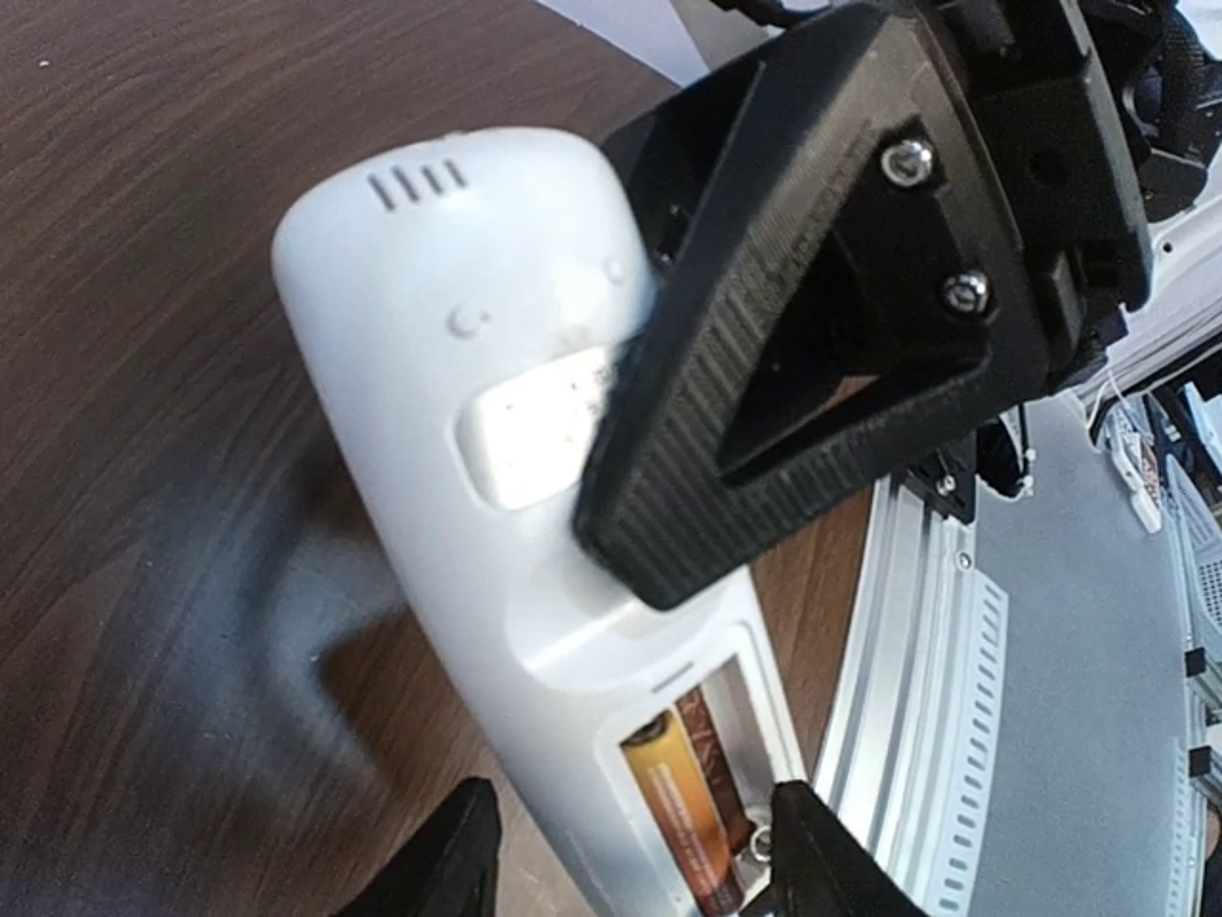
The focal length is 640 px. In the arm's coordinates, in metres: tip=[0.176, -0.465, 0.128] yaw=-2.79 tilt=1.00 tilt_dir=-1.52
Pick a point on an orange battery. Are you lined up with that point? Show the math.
Orange battery: pixel (659, 755)
Spot straight below the gripper: (633, 810)
Gap right in the picture ≈ -0.005 m, ignoring height (the point only appears right of the landing spot because of the viewpoint)
Gap up in the picture ≈ 0.007 m
Picture right, in the arm's axes = (cos(yaw), sin(yaw)) = (cos(-2.79), sin(-2.79)) = (-0.939, -0.344)
Picture up, in the arm's axes = (-sin(yaw), cos(yaw)) = (0.344, -0.939)
Move = gap right × picture right + gap up × picture up = -0.005 × (-0.939, -0.344) + 0.007 × (0.344, -0.939) = (0.007, -0.005) m
Goal = tip + move = (0.176, -0.465) + (0.007, -0.005) = (0.183, -0.470) m
Distance to move = √(0.007² + (-0.005)²) = 0.009 m
Lined up (within 0.02 m)? 0.009 < 0.02, so yes
